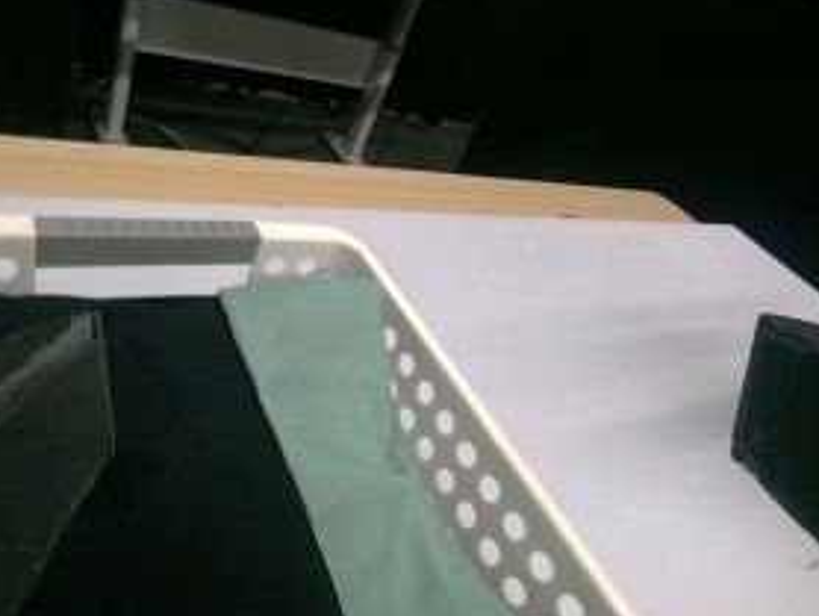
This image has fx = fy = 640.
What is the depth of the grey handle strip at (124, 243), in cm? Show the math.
True size ≈ 7.6 cm
Edge pixels: (39, 243), (254, 243)
Size in the image = 254 - 39 = 215 px
Distance = focal length × true size / size in the image = 640 × 7.6 / 215 = 22.6 cm
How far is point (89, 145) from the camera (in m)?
0.44
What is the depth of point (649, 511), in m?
0.33
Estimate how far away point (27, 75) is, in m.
1.36
